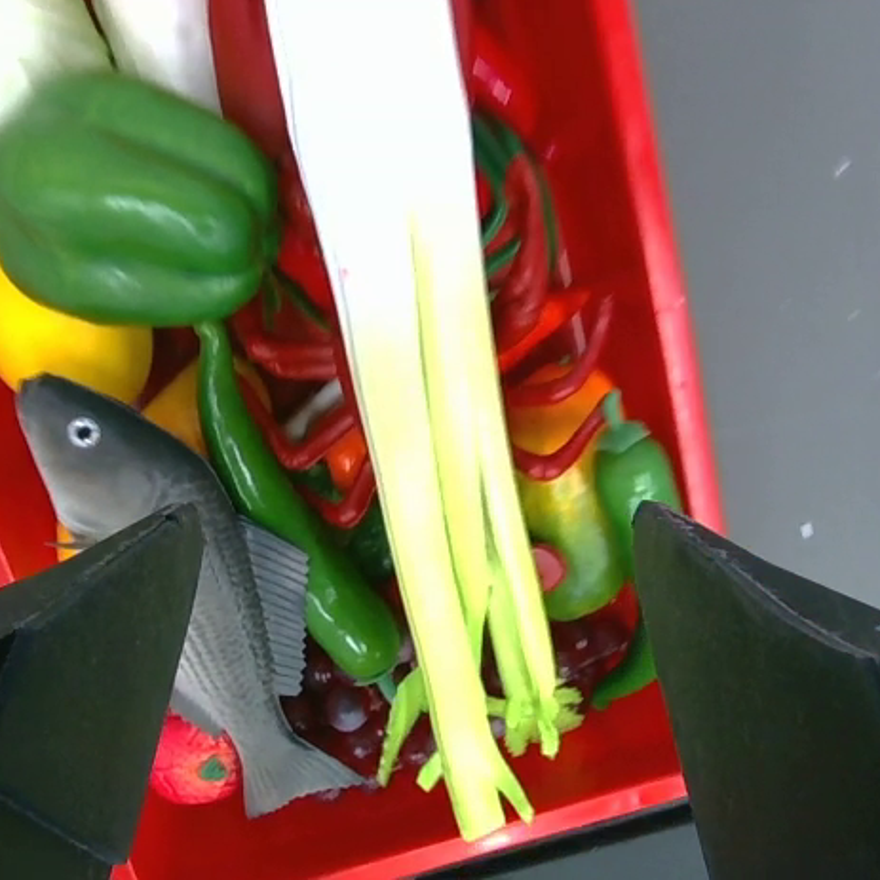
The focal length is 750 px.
Operator: does the gripper need to shift left to line up with the green pepper at (133,196)
Robot: yep
